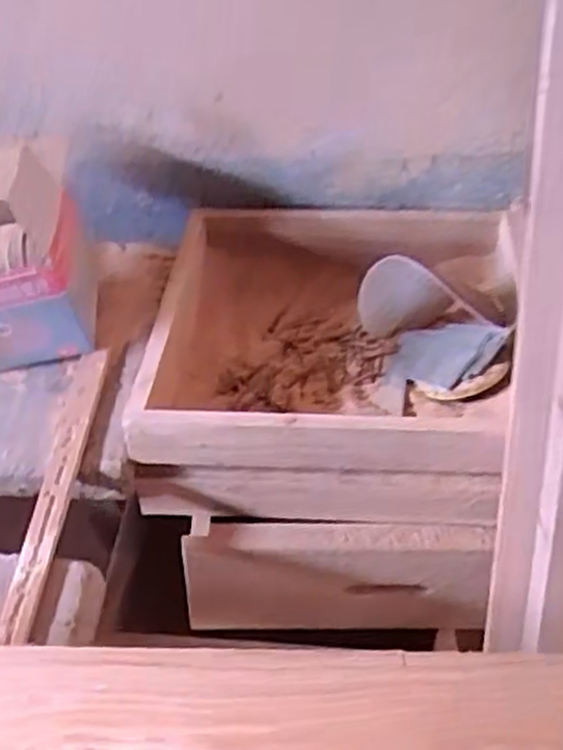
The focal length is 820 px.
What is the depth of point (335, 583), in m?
0.738
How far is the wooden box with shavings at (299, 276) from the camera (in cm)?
81.6
